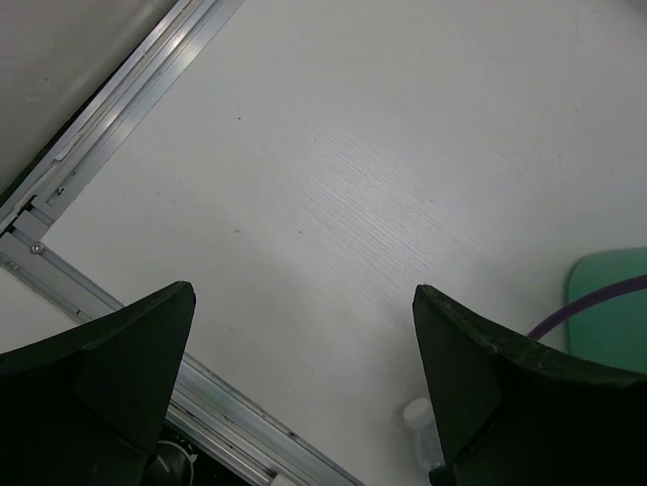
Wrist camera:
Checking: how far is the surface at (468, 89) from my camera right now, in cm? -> About 45.8 centimetres.
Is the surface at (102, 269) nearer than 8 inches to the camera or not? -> No
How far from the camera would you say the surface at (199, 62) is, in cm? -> I'd say 43.2 centimetres.
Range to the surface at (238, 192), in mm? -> It's roughly 428 millimetres from the lens.
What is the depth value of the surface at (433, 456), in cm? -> Its depth is about 42.7 centimetres.
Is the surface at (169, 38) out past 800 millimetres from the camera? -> No
